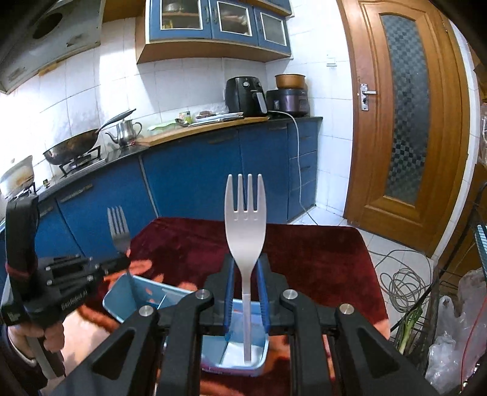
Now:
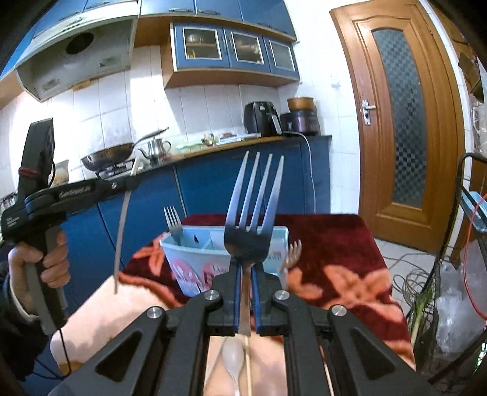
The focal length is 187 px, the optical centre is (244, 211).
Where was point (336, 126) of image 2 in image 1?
[328, 108]
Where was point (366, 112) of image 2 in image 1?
[364, 97]
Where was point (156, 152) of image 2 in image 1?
[125, 136]
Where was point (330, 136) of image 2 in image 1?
[321, 118]
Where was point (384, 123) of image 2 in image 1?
[383, 111]
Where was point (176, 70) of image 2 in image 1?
[148, 42]
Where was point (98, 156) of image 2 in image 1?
[58, 149]
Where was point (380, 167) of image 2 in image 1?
[374, 157]
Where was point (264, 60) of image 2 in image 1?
[252, 32]
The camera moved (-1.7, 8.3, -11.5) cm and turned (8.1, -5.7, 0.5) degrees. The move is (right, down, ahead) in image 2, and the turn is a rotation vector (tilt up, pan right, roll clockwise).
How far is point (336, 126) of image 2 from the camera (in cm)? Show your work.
Match in image 1: (328, 108)
Lens distortion: too large to triangulate
Depth ≈ 126.4 cm
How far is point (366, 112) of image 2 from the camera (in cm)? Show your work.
Match in image 1: (364, 97)
Lens distortion: too large to triangulate
Depth ≈ 93.4 cm
